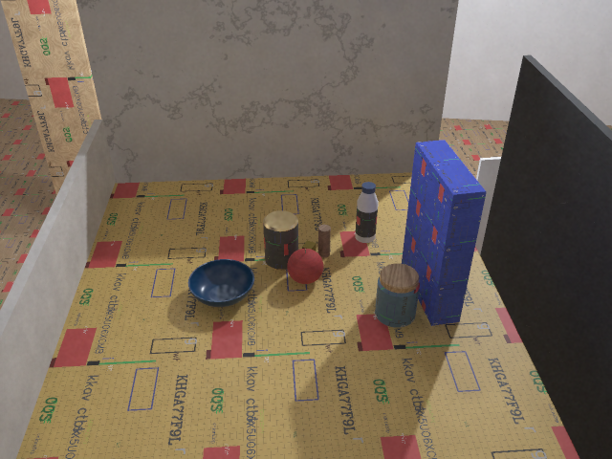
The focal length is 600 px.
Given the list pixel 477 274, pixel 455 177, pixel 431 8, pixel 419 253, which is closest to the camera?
pixel 455 177

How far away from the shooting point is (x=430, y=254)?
3.683 ft

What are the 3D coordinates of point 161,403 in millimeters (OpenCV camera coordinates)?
(-244, 293, 1015)

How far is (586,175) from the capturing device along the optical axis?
1.204 m

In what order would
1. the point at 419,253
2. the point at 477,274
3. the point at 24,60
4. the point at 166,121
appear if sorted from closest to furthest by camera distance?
the point at 419,253 < the point at 477,274 < the point at 166,121 < the point at 24,60

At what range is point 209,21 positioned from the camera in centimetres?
143.7

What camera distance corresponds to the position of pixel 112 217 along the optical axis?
1462 mm

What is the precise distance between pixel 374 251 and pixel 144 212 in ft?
1.874

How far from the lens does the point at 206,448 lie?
3.097 feet

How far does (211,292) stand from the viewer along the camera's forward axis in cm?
123.6

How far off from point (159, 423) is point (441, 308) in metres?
0.546

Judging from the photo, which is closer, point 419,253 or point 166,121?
point 419,253

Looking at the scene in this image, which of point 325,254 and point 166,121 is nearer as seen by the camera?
point 325,254

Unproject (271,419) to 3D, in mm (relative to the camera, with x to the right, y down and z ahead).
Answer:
(-57, 312, 989)

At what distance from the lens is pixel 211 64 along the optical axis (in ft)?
4.918

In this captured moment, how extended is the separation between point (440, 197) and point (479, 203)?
69 mm

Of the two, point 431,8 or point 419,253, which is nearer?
point 419,253

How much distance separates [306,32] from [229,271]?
623 millimetres

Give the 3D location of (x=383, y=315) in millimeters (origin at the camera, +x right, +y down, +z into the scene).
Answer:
(148, 163, 1146)

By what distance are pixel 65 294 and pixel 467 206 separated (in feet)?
2.555

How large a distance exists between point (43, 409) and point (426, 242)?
73.3 cm

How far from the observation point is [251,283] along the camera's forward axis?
4.024 ft

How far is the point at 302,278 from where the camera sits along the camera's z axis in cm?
122.7
